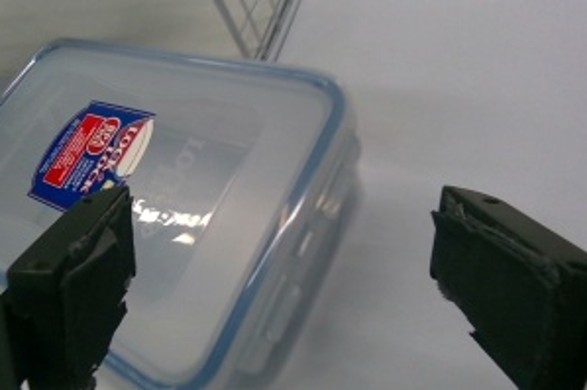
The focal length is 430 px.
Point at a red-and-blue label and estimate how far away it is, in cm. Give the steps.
Location: (93, 155)
Edges: (60, 209), (122, 106)
Span in the image = √((122 - 60)² + (209 - 106)²) = 120 px
Actual span ≈ 5.0 cm
Distance from the camera = focal length × actual span / span in the image = 430 × 5.0 / 120 = 17.9 cm
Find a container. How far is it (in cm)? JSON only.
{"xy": [234, 144], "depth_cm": 15.4}
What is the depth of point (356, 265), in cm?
19.4
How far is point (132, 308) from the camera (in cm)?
13.7
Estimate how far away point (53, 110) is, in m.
0.205
